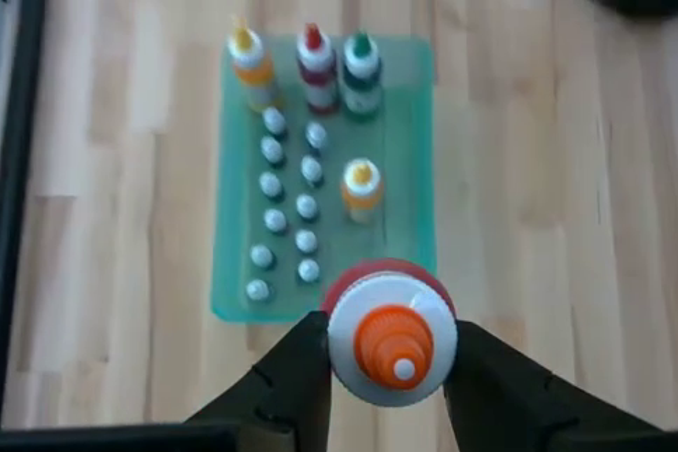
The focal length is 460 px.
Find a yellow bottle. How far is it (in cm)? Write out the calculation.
Location: (252, 62)
Opposite edges: (236, 71), (270, 57)
Apparent span = sqrt((270 - 236)**2 + (71 - 57)**2) = 37 px
True span ~ 3.1 cm
Distance from the camera = focal length * true span / apparent span = 460 * 3.1 / 37 = 38.5 cm
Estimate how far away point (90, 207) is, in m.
0.450
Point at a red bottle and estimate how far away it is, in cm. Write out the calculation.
Location: (317, 58)
Opposite edges: (300, 69), (337, 68)
Apparent span = sqrt((337 - 300)**2 + (69 - 68)**2) = 37 px
True span ~ 3.1 cm
Distance from the camera = focal length * true span / apparent span = 460 * 3.1 / 37 = 38.5 cm
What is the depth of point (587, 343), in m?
0.424
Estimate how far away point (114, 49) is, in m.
0.475
